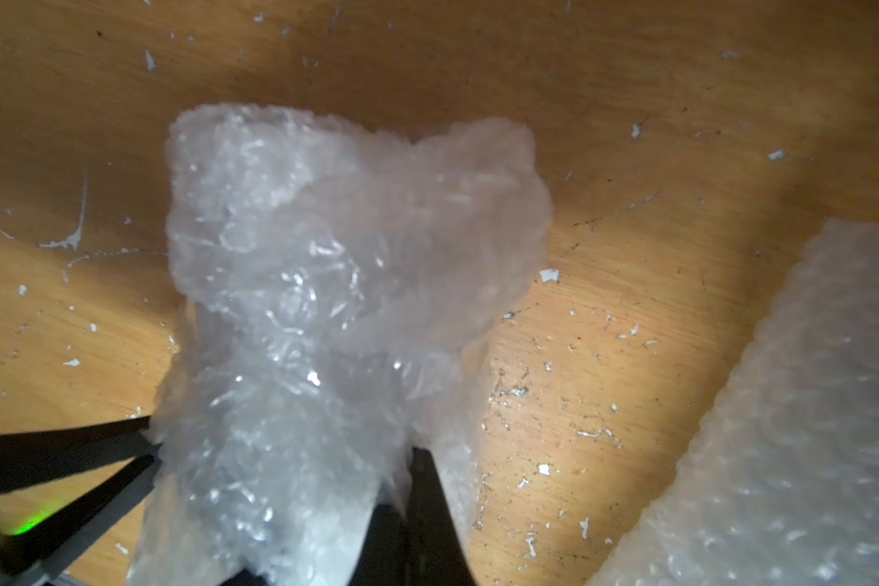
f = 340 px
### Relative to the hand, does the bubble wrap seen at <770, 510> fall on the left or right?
Right.

